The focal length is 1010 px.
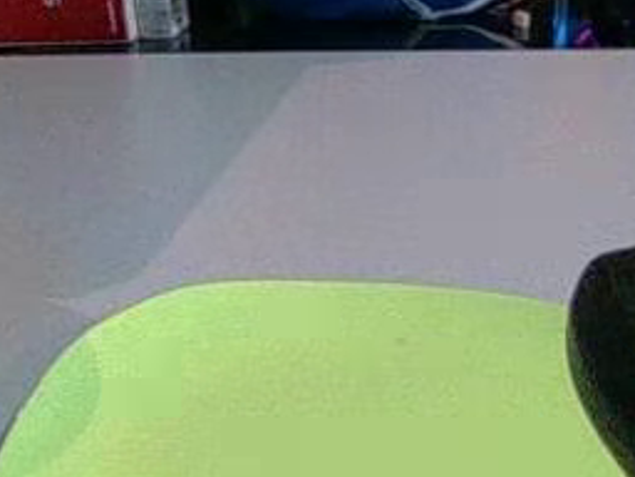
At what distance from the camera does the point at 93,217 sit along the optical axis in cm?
45.8

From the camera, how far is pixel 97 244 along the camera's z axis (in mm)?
428

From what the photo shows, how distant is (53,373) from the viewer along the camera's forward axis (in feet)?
0.981

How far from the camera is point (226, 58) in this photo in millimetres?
699

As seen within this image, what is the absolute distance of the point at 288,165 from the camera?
50.3cm

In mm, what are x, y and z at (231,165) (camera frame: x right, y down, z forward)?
(-45, -38, 508)

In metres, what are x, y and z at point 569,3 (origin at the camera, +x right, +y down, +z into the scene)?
(0.208, -0.199, 0.873)

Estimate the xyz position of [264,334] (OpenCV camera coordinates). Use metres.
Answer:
(-0.019, 0.031, 0.327)

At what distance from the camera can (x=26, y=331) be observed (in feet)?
1.162

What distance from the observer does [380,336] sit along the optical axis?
12.84 inches

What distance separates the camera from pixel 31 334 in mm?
352

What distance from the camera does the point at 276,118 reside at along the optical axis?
57.5 cm
